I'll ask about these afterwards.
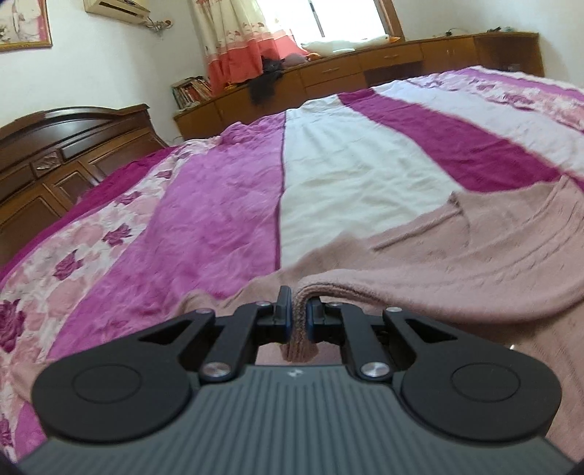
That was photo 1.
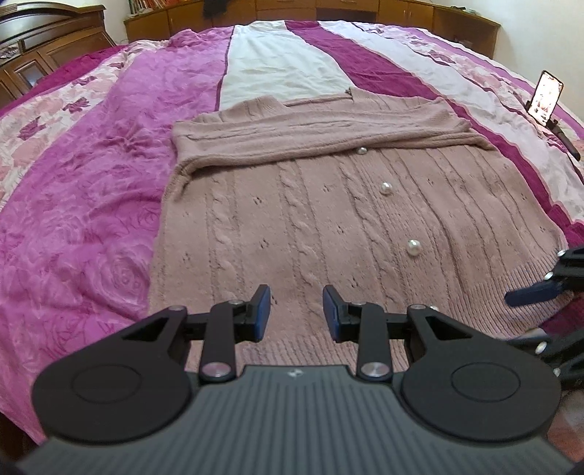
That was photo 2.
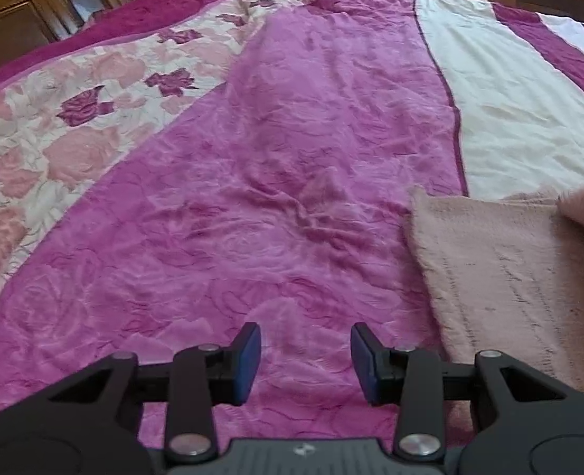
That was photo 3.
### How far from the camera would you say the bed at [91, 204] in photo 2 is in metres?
Roughly 0.28 m from the viewpoint.

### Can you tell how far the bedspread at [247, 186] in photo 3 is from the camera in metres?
That's 0.41 m.

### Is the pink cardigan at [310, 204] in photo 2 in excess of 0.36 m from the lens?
no

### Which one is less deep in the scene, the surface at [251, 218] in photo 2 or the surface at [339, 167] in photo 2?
The surface at [251, 218] in photo 2 is nearer the lens.

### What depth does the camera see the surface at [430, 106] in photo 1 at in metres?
It's 0.70 m away.

